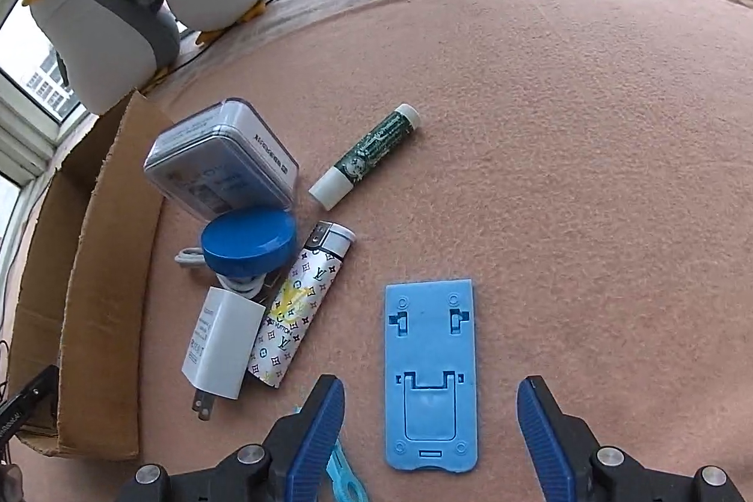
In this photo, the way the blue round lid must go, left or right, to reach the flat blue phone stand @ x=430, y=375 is right.
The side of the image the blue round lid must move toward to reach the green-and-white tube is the right.
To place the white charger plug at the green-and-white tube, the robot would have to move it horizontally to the right in the image.
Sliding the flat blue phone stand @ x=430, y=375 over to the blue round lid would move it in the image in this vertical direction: up.
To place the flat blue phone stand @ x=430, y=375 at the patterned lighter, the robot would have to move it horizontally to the left in the image.
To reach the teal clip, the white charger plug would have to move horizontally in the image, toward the right.
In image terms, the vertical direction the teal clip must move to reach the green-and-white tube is up.
